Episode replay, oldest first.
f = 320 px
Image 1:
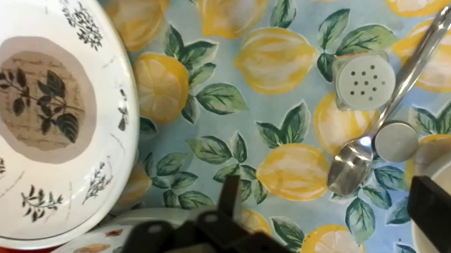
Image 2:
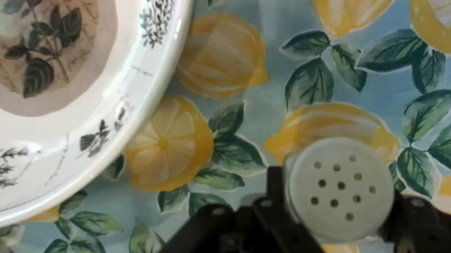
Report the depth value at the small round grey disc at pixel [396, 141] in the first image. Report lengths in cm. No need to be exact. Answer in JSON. {"value_cm": 32}
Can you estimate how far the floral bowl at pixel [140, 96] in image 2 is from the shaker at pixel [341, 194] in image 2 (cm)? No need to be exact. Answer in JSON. {"value_cm": 13}
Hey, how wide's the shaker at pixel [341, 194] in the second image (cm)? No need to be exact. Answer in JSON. {"value_cm": 5}
